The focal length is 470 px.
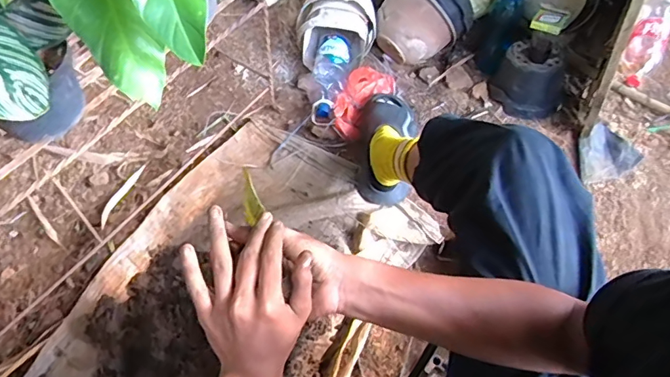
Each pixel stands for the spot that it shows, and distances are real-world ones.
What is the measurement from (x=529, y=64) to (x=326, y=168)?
518 mm

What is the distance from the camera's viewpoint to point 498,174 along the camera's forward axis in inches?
21.26

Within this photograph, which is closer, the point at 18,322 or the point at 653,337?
the point at 653,337

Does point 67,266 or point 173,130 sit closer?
point 67,266

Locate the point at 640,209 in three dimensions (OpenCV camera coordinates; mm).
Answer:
(635, 44, 972)

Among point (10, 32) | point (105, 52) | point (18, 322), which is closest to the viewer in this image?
point (105, 52)

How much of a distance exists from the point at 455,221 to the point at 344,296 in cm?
20.4

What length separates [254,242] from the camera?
0.427 m

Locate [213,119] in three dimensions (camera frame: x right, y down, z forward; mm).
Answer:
(-280, -159, 1101)

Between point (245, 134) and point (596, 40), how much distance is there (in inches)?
36.83

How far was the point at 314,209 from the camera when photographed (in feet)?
3.184

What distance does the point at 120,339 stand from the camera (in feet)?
2.658

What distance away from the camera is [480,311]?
0.453 meters

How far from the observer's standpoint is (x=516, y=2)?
3.632 ft

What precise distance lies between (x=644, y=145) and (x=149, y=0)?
105.7 cm

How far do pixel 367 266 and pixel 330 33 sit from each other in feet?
2.753

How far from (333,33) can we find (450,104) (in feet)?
1.103

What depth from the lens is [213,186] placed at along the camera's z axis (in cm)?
100.8

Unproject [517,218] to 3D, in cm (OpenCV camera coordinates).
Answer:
(20.4, 3.3, 52.7)

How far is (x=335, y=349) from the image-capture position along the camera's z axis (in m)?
0.830

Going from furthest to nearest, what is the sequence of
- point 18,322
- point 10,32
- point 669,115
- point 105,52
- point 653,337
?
point 669,115 > point 18,322 > point 10,32 > point 105,52 > point 653,337

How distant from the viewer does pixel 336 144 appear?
3.580 ft
